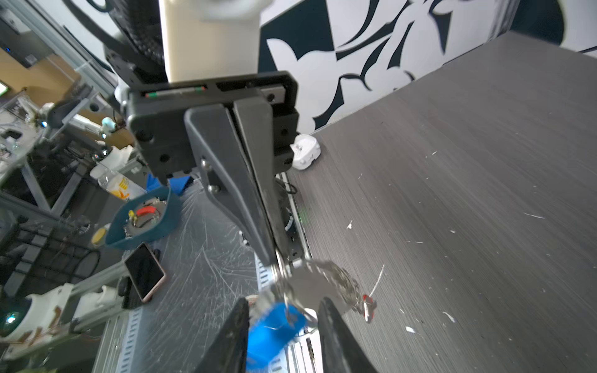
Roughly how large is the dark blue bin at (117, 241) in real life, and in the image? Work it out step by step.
True size: about 25.2 cm
Opposite edges: (106, 235), (181, 203)
Size in the image = sqrt((181 - 106)^2 + (235 - 203)^2) = 82 px
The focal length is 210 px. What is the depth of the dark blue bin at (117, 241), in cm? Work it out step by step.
Distance = focal length * true size / size in the image = 210 * 25.2 / 82 = 64.5 cm
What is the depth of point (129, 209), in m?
0.726
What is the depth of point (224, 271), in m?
0.508
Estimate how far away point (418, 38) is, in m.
0.603
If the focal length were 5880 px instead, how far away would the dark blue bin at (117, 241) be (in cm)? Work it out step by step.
Distance = focal length * true size / size in the image = 5880 * 25.2 / 82 = 1807.0 cm
